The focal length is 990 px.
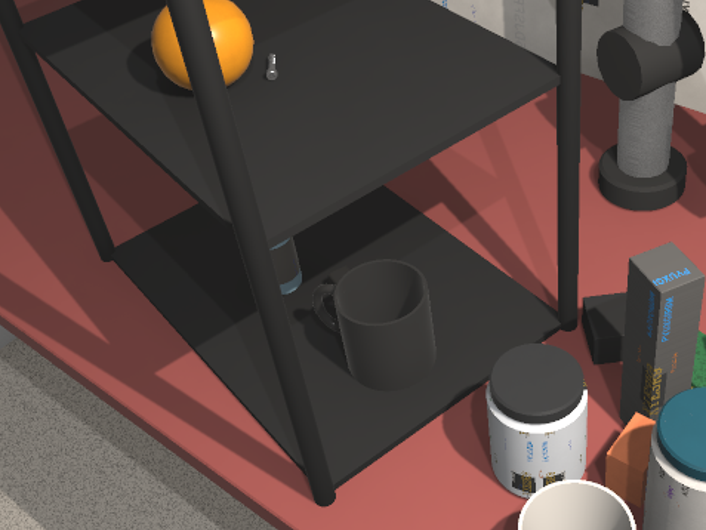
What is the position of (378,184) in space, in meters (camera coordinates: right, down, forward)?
(0.019, -0.059, 0.729)

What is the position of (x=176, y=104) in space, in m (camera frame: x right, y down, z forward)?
(-0.146, -0.134, 0.837)

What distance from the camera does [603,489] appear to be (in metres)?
0.76

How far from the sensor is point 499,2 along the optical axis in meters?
1.38

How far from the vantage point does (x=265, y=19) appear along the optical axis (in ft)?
3.03

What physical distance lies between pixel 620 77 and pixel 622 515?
0.47 metres

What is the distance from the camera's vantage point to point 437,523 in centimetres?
85.1

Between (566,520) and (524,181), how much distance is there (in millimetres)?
494

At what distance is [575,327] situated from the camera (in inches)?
38.88

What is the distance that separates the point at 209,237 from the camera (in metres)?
1.17

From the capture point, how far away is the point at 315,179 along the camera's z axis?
2.409 ft

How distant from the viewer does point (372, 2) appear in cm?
92.3
